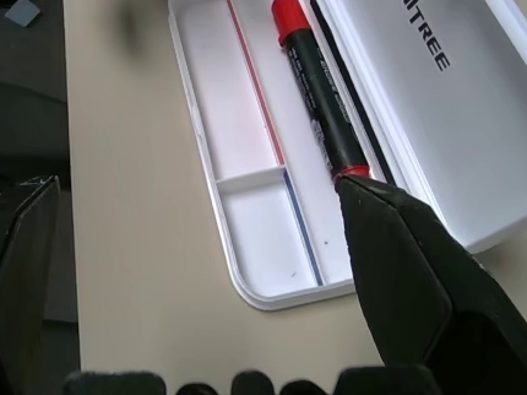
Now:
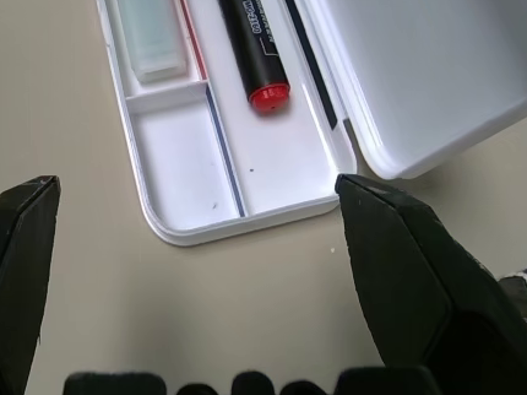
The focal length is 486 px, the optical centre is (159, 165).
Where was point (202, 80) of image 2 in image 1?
[280, 165]
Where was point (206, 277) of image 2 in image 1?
[289, 339]
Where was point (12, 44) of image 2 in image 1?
[117, 134]
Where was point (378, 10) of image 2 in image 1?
[434, 108]
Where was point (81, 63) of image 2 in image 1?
[175, 149]
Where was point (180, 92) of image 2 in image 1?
[261, 175]
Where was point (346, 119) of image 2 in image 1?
hidden
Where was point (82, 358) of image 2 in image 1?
out of view
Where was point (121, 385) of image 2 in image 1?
on the gripper
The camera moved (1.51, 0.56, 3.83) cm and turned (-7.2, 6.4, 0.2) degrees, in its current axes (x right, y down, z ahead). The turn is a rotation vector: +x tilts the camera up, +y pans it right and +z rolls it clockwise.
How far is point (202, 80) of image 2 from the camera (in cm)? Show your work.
In image 1: (280, 165)
Lens distortion: small
Corrected for the turn = (280, 165) rotated by (7.2, -6.4, -0.2) degrees = (224, 104)
Shift in y = 104 - 80 = 24 px
Pixels from centre = 104 - 165 = -61 px
Depth = (focal length * move down - pixels from centre * move ahead) / shift = (486 * 0.56 - (-61) * 3.83) / 24 = (272.16 - (-233.63)) / 24 = 505.79 / 24 = 21.1 cm
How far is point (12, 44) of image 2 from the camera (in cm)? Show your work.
In image 1: (117, 134)
Lens distortion: small
Corrected for the turn = (117, 134) rotated by (7.2, -6.4, -0.2) degrees = (60, 71)
Shift in x = 60 - 12 = 48 px
Pixels from centre = 60 - 159 = -99 px
Depth = (focal length * move right - pixels from centre * move ahead) / shift = (486 * 1.51 - (-99) * 3.83) / 48 = (733.86 - (-379.17)) / 48 = 1113.03 / 48 = 23.2 cm
